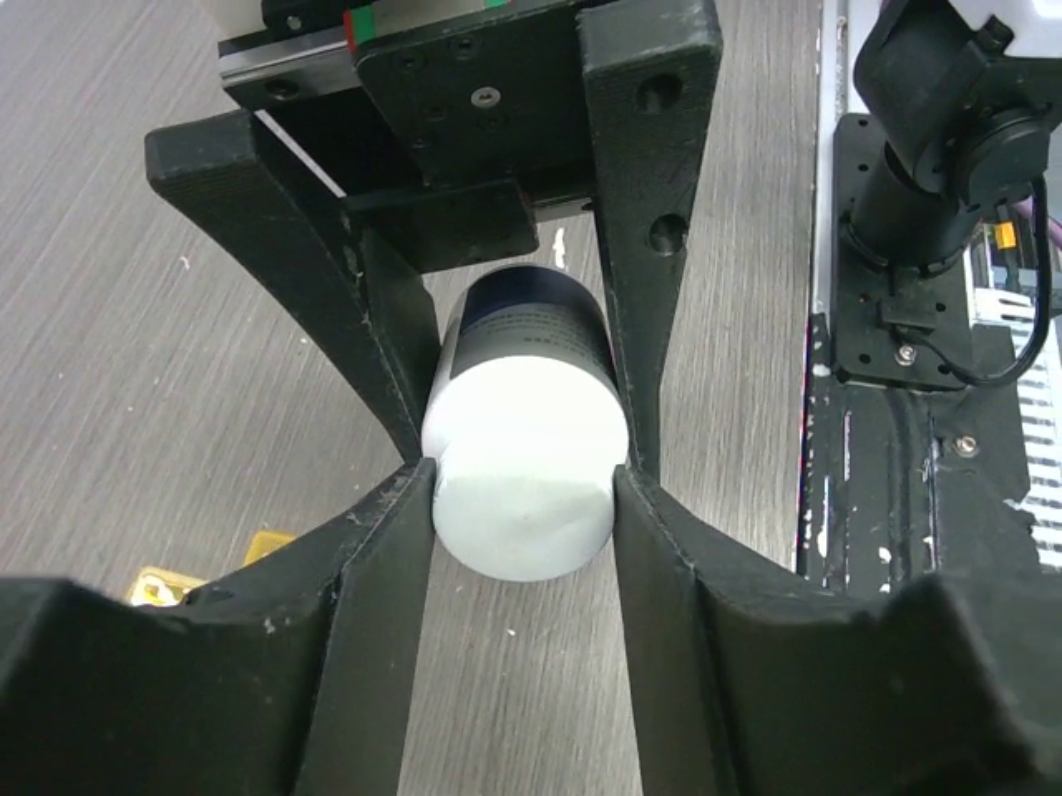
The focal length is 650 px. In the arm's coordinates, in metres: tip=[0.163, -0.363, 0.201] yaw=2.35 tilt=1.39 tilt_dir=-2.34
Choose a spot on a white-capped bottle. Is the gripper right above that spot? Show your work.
White-capped bottle: pixel (525, 423)
Going straight down, the gripper lands at: (521, 474)
Offset right in the picture ~ 0.003 m
Offset up in the picture ~ 0.003 m
Picture right, in the arm's axes = (cos(yaw), sin(yaw)) = (cos(2.35), sin(2.35)) = (-0.703, 0.711)
Picture up, in the arm's axes = (-sin(yaw), cos(yaw)) = (-0.711, -0.703)
Move = offset right * picture right + offset up * picture up = 0.003 * (-0.703, 0.711) + 0.003 * (-0.711, -0.703) = (-0.004, 0.000) m
Goal = tip + move = (0.163, -0.363) + (-0.004, 0.000) = (0.159, -0.363) m
Length of the move = sqrt((-0.004)**2 + 0.000**2) = 0.004 m
Lined up (within 0.02 m)? 0.004 < 0.02, so yes
